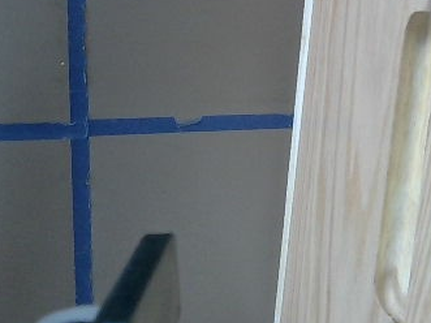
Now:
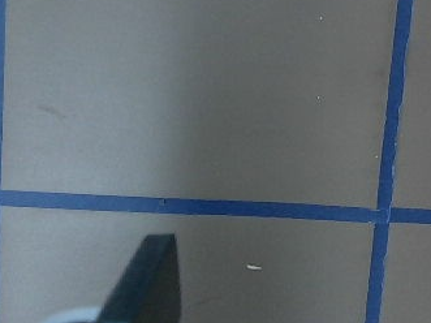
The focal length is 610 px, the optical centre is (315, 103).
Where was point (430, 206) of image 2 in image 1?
[134, 115]
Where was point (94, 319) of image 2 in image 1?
on the gripper
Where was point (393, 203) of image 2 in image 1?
[91, 115]
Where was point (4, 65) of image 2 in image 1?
out of view
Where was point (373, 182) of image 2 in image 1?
[62, 93]
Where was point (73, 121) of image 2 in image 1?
out of view
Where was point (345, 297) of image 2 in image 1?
[47, 226]
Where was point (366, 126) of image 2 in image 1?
[45, 30]
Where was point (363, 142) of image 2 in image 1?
[44, 48]
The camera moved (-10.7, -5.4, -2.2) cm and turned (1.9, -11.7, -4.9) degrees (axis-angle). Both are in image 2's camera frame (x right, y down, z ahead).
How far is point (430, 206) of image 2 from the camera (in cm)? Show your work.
Same point in image 1: (134, 115)
Lens distortion: small
Without the rotation = (134, 115) rotated by (-1.9, 11.7, 4.9) degrees = (262, 125)
Parallax in x = 262 - 430 = -168 px
Pixels from centre = 262 - 315 = -53 px
Depth = (focal length * move right - pixels from centre * move ahead) / parallax = (610 * (-10.7) - (-53) * (-2.2)) / (-168) = (-6527 - 116.6) / (-168) = -6643.6 / (-168) = 39.5 cm
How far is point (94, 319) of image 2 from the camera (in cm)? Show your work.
Same point in image 1: it moves with the camera, so can't triangulate
Depth by eye ~ 10.8 cm
